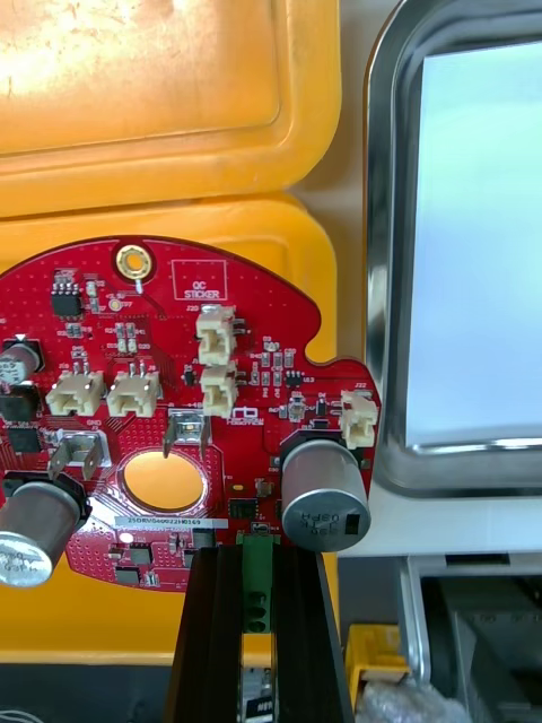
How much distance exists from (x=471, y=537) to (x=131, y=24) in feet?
1.231

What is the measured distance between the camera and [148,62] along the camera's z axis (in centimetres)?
19.4

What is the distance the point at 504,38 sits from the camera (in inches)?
7.14

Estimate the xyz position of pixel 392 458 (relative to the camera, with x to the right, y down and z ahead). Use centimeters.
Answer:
(8.1, 6.6, 27.2)

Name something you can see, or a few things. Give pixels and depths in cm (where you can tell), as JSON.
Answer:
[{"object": "circuit board", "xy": [169, 395]}, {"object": "metal tray", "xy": [383, 227], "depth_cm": 19.7}]

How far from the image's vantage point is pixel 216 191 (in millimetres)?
156

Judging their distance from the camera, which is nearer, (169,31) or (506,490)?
(169,31)

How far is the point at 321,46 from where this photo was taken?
5.23 inches

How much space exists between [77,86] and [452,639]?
654 mm

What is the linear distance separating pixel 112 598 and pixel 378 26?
0.396m

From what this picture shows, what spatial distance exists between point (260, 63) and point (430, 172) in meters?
0.092

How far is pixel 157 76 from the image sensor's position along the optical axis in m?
0.196

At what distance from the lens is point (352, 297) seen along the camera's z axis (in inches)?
9.49

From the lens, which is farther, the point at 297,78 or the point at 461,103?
the point at 461,103

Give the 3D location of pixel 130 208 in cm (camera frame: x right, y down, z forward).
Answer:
(-4.7, -5.2, 16.1)

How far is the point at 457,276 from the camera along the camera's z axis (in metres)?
0.230

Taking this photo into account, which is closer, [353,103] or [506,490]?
[353,103]

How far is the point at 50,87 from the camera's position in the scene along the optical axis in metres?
0.200
